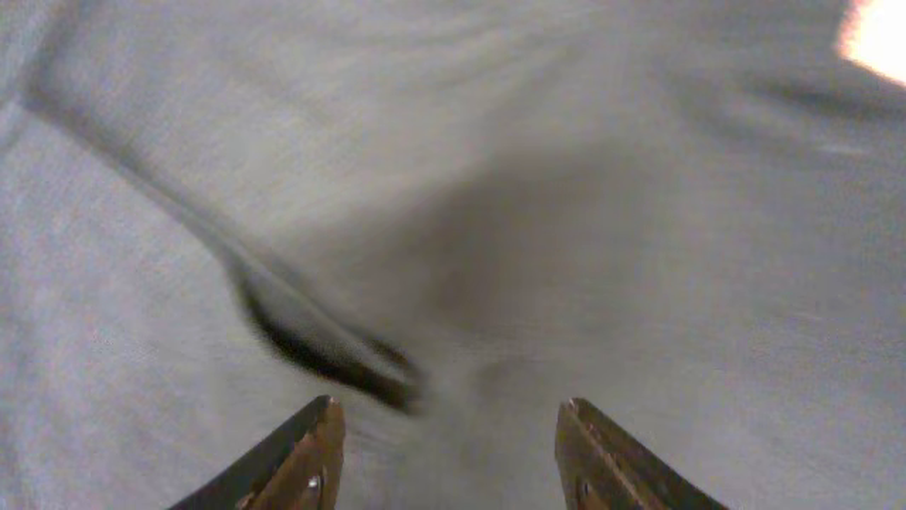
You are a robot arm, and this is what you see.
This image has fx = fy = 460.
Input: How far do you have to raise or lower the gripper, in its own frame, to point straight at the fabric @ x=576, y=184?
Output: up: 0.030 metres
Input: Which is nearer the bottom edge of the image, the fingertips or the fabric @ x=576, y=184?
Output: the fingertips
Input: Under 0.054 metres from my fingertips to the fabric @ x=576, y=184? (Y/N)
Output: N
